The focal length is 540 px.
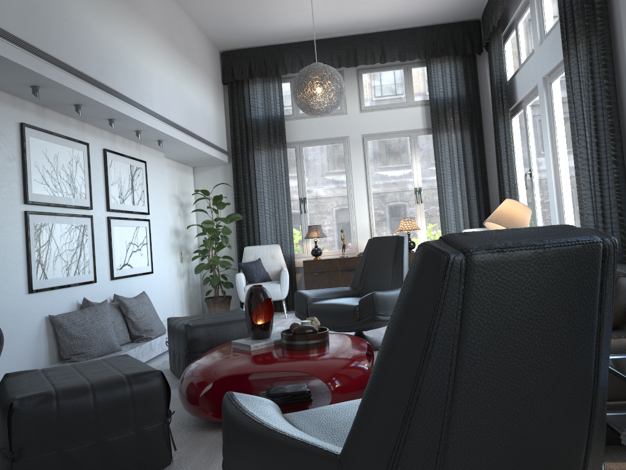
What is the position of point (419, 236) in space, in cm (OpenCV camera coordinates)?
(128, 28, 655)

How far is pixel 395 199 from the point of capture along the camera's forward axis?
21.8 ft

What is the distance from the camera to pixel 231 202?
22.5 feet

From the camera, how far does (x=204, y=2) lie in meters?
5.46

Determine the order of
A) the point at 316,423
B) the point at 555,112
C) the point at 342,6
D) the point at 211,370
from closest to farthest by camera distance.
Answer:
the point at 316,423, the point at 211,370, the point at 555,112, the point at 342,6

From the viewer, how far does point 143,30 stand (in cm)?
457

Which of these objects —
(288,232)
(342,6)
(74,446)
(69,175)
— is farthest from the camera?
(288,232)

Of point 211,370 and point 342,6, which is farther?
point 342,6

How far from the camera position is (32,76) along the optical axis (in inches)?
122

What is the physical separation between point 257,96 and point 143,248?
2.61m

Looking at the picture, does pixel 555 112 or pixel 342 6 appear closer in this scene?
pixel 555 112

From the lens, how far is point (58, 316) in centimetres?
359

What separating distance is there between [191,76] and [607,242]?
5287 mm

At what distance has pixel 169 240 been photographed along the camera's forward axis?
5.73 meters

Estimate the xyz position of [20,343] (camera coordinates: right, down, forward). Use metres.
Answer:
(-1.78, 0.79, 3.29)

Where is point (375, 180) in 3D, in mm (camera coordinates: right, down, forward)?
(772, -406, 6673)

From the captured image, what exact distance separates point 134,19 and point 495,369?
14.2 ft

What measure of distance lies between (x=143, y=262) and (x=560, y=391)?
15.0ft

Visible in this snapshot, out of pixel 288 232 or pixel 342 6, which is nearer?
pixel 342 6

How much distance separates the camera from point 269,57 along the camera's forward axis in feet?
22.0

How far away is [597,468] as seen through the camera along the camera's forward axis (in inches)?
42.2

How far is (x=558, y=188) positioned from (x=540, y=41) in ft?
4.24

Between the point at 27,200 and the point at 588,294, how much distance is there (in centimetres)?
341
